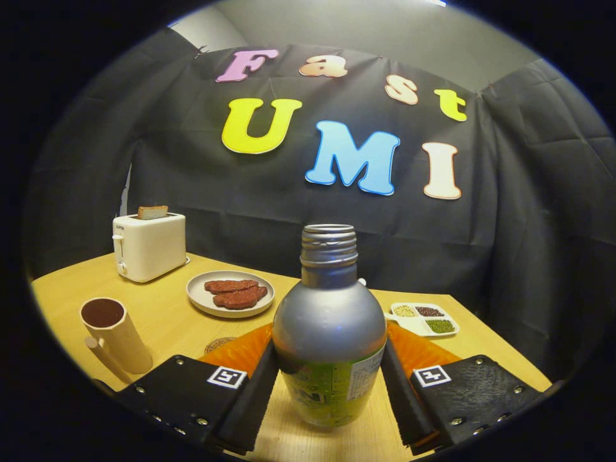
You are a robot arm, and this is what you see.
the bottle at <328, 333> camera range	3.3 inches
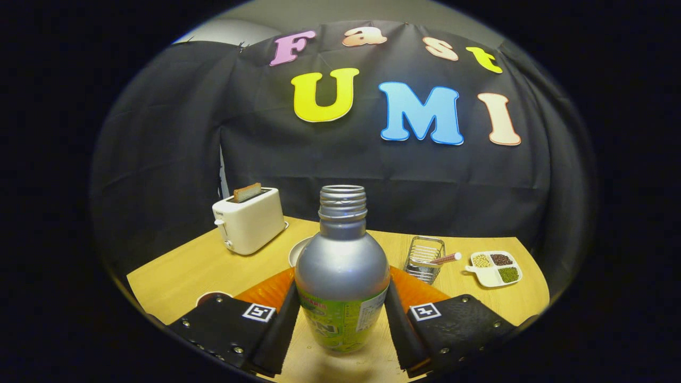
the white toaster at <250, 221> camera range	17.0 inches
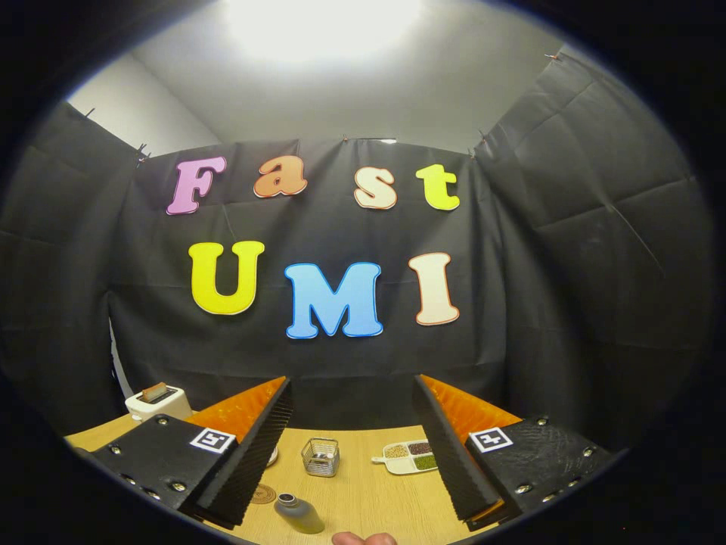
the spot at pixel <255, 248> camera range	34.4 inches
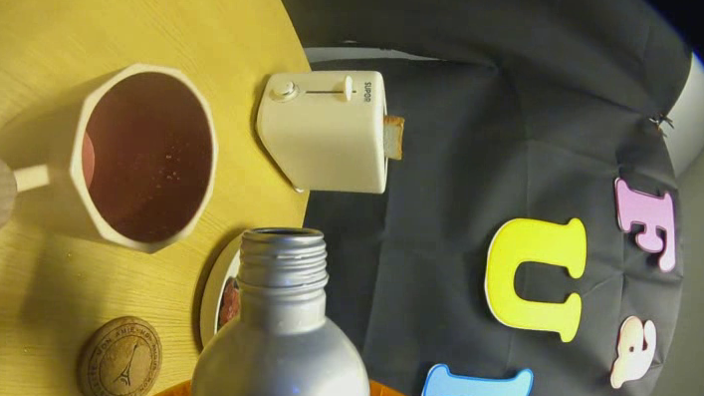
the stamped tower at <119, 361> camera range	5.9 inches
